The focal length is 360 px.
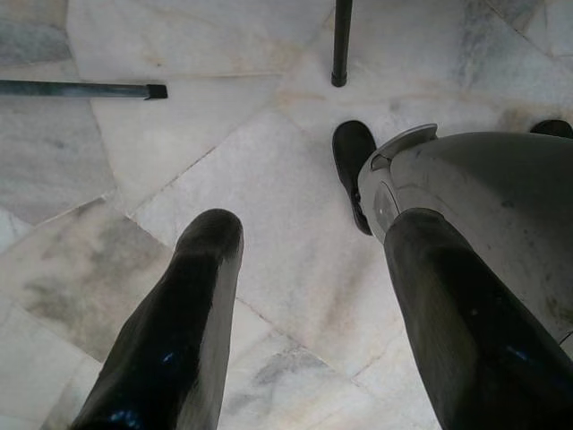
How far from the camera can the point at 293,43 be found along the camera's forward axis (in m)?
0.558

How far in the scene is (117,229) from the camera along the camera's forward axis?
637mm

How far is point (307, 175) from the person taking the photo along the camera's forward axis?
602mm

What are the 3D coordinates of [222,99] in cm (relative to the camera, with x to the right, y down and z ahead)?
(-11.1, -19.2, 58.1)

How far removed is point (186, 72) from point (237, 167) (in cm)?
17.3

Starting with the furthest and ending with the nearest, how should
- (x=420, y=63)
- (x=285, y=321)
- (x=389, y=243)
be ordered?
(x=285, y=321) → (x=420, y=63) → (x=389, y=243)

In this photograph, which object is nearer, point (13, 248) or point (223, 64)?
point (223, 64)

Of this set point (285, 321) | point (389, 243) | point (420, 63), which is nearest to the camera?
point (389, 243)

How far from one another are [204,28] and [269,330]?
0.524 m

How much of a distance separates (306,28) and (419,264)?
559mm

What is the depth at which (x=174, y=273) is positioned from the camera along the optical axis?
0.225ft

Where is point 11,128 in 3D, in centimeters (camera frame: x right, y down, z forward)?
(-47.9, -15.3, 60.7)

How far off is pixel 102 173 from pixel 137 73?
17.9 cm

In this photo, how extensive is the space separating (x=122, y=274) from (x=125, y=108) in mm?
295

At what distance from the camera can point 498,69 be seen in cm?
55.4

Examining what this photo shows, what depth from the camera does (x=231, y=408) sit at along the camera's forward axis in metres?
0.710

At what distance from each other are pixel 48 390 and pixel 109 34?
0.704 m

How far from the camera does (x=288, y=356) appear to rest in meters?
0.672

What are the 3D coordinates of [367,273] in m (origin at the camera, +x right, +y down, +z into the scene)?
(0.134, 0.097, 0.630)

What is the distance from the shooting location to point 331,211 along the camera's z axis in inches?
24.12

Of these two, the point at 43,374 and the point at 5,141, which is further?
the point at 43,374

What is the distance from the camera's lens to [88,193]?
62.5 cm
